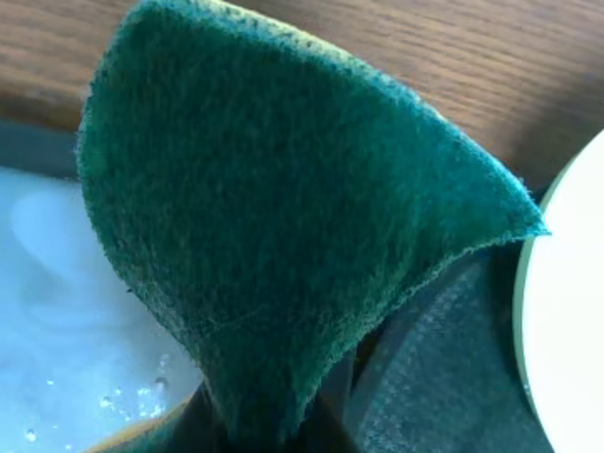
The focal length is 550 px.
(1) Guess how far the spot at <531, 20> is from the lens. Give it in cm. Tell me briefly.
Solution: Around 27.3cm.
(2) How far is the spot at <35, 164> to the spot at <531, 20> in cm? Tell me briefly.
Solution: Around 23.9cm, point to point.
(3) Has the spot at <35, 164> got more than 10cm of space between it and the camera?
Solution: Yes
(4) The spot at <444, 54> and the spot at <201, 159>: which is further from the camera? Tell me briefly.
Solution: the spot at <444, 54>
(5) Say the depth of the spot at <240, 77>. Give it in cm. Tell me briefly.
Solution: Roughly 7.3cm.
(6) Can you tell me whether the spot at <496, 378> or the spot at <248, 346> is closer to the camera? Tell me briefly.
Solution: The spot at <248, 346> is closest.
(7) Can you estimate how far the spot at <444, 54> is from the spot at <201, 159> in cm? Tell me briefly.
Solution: They're about 21.4cm apart.
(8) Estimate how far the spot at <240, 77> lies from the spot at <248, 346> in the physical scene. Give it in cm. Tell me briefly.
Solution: Best guess: 3.7cm.
